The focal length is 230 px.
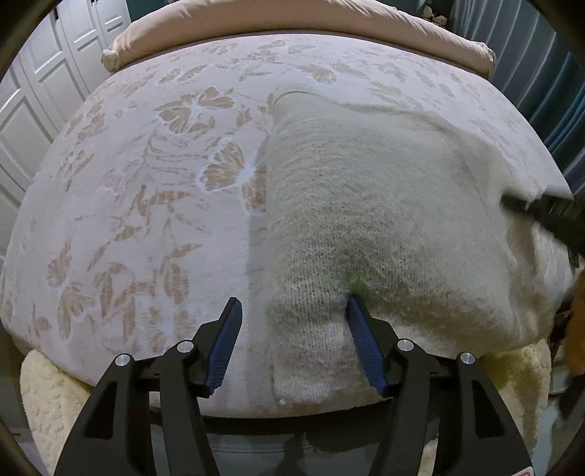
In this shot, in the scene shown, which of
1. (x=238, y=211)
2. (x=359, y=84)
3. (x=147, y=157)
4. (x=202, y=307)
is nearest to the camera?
(x=202, y=307)

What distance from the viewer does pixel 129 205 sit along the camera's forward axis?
19.6 cm

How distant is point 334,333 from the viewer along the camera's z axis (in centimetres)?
10.6

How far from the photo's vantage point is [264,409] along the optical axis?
0.14m

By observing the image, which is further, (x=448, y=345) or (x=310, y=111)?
(x=310, y=111)

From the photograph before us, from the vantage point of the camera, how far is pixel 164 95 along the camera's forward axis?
0.30m

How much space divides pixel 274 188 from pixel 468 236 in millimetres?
140

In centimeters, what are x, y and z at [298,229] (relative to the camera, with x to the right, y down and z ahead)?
(0.2, -0.9, 12.0)

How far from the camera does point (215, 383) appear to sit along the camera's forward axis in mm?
66

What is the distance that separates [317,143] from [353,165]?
3.0 centimetres

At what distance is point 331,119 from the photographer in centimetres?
15.6

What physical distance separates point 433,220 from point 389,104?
0.27m

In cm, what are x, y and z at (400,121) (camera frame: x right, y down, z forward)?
(9.9, -11.6, 17.1)

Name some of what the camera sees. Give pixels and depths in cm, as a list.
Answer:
- cream knitted woolly garment [384, 219]: 11.7 cm
- pale floral-patterned bed [146, 183]: 20.8 cm

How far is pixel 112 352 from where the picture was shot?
138 mm

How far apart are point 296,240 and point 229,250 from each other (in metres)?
0.08

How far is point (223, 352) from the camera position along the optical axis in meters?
0.08

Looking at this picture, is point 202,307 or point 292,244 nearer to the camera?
point 292,244
